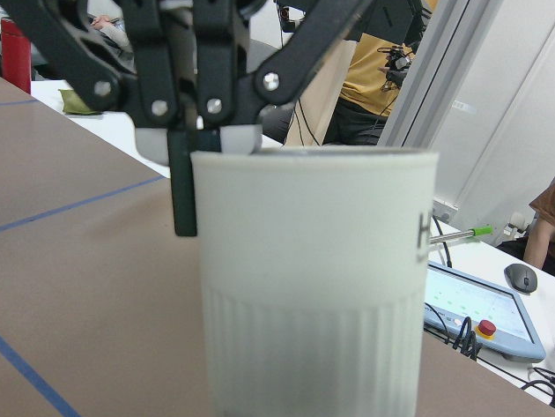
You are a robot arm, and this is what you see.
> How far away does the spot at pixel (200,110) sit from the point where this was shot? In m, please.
0.118
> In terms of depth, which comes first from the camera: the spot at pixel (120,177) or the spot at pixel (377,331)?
spot at pixel (377,331)
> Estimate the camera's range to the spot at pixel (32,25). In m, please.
0.113
